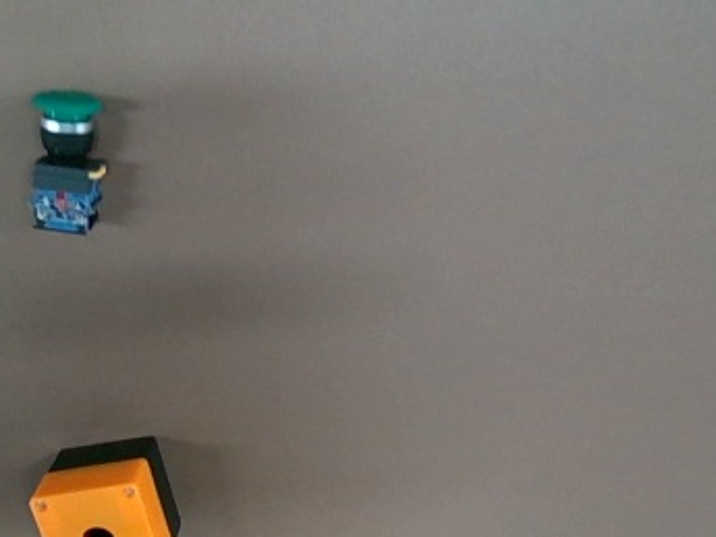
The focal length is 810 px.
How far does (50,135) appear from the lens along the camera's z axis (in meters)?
0.46

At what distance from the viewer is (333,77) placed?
1.585 feet

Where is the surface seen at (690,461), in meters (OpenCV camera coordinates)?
(0.239, 0.139, 0.569)

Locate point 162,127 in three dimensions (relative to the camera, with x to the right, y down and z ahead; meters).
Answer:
(-0.117, -0.084, 0.489)

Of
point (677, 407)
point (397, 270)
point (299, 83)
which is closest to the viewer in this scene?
point (299, 83)

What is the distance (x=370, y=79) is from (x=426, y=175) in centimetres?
6.6

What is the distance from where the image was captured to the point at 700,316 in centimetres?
53.6

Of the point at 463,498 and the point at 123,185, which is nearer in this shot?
the point at 123,185

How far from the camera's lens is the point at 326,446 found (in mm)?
558

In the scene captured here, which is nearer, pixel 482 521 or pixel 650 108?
pixel 650 108

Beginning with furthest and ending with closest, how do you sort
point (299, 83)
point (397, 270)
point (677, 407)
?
1. point (677, 407)
2. point (397, 270)
3. point (299, 83)

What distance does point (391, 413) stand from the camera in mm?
551

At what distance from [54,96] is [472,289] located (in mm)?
277

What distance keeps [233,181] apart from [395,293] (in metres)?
0.12

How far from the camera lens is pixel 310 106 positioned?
1.601ft

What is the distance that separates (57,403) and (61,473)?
49 millimetres

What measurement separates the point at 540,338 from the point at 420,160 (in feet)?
0.48

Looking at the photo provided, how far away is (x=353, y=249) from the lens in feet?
1.69

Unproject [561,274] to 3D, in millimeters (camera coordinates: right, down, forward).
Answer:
(131, 5, 524)

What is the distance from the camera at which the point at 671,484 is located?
22.65 inches

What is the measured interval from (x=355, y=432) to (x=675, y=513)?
0.814 ft

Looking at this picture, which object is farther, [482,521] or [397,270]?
[482,521]

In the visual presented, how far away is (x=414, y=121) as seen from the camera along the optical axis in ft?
1.62
